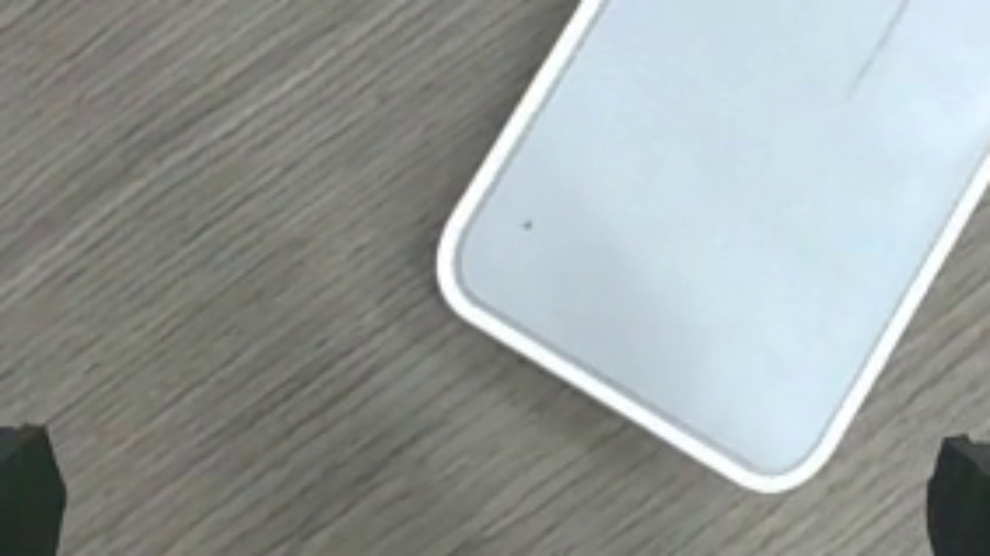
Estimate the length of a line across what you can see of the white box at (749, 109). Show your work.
Real size ≈ 6.9 cm
Edge pixels: (578, 7), (959, 235)
Apparent size = √((959 − 578)² + (235 − 7)²) = 444 px
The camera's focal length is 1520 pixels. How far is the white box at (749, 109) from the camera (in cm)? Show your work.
Depth = focal length × real size ÷ apparent size = 1520 × 6.9 ÷ 444 = 23.6 cm
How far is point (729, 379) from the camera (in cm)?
23.2
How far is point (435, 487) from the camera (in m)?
0.251
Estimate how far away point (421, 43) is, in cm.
25.4
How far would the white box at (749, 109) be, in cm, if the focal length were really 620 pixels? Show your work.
Depth = focal length × real size ÷ apparent size = 620 × 6.9 ÷ 444 = 9.6 cm
